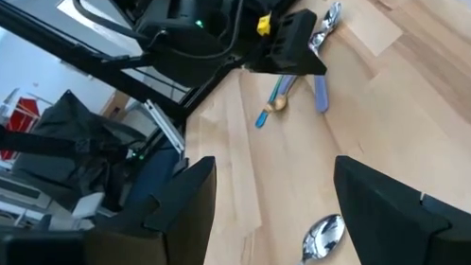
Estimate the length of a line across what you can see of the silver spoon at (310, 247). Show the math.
Real size ~ 2.4 cm
Edges: (303, 240), (321, 258)
Size in pixels = sqrt((321 - 303)**2 + (258 - 240)**2) = 25 px
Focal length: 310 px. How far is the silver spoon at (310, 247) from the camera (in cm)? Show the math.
Depth = focal length * real size / size in pixels = 310 * 2.4 / 25 = 29.8 cm
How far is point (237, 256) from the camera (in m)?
0.40
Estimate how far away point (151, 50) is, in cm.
26.8
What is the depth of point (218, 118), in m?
0.65
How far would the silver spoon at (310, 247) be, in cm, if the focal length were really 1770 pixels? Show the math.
Depth = focal length * real size / size in pixels = 1770 * 2.4 / 25 = 169.9 cm
